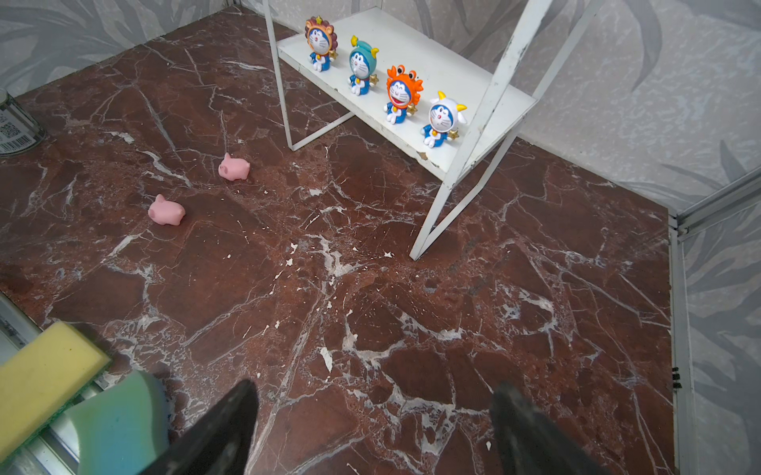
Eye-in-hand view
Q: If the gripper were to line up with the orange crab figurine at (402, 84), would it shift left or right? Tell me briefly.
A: The orange crab figurine at (402, 84)? right.
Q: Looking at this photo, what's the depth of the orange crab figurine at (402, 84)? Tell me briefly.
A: 0.263 metres.
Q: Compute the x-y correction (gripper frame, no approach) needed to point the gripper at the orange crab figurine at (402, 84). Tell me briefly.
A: Move 0.035 metres to the right and 0.096 metres up.
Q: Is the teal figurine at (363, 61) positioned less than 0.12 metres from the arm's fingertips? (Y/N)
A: N.
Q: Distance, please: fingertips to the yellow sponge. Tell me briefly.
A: 0.374 metres from the fingertips.
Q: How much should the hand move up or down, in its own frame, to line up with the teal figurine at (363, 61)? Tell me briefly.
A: It's 0.117 metres up in the gripper's frame.
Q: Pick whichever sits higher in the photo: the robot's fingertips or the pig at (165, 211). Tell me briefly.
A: In the photo, the pig at (165, 211) appears higher than the robot's fingertips.
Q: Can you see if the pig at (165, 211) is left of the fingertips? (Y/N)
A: Y.
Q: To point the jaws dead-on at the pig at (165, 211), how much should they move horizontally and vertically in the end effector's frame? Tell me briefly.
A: It's 0.281 metres to the left and 0.048 metres down.
